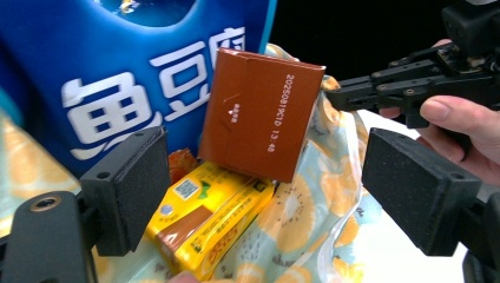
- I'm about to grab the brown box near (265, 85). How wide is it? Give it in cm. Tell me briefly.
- For the brown box near (265, 85), the width is 4.9 centimeters.
